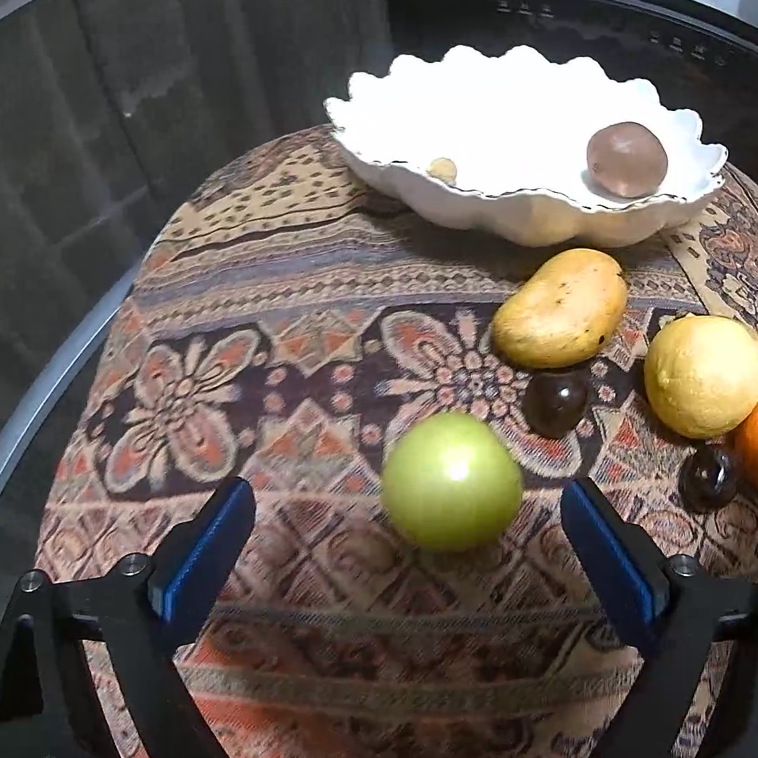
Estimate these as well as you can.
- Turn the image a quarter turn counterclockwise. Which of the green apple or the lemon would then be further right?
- the green apple
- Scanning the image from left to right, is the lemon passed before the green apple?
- no
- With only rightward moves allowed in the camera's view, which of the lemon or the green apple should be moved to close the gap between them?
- the green apple
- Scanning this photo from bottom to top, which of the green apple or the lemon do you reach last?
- the lemon
